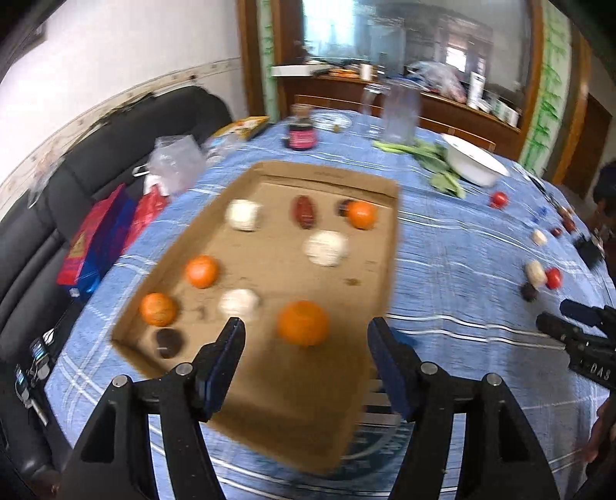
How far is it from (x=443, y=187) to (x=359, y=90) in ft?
2.59

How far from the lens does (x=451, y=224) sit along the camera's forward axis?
0.28 m

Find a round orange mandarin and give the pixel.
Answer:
[303,322]

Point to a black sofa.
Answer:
(57, 200)

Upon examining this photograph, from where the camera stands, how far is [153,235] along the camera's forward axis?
0.26m

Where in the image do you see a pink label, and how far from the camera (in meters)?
(300, 132), 0.394 meters

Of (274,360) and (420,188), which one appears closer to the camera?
(274,360)

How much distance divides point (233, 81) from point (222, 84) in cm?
10.2

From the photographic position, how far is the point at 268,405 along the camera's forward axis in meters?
0.15

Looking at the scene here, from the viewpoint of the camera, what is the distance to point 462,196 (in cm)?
31.8

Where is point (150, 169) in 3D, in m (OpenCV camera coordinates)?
(-0.498, -0.285, 0.595)

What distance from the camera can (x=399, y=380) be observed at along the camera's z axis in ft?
0.23

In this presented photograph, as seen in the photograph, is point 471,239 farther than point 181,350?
Yes

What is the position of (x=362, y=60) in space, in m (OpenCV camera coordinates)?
(0.282, -1.010, 0.862)

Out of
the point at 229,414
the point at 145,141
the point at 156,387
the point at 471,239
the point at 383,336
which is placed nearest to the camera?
the point at 156,387

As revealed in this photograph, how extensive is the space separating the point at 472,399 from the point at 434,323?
145mm

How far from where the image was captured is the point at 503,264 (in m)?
0.23

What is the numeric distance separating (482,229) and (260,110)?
148.5cm

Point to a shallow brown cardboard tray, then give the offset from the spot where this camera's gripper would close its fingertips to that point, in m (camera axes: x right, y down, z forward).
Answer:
(327,423), offset (0.015, 0.083, 0.009)

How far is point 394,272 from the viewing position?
18.4 cm

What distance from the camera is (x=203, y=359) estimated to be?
7.9 cm
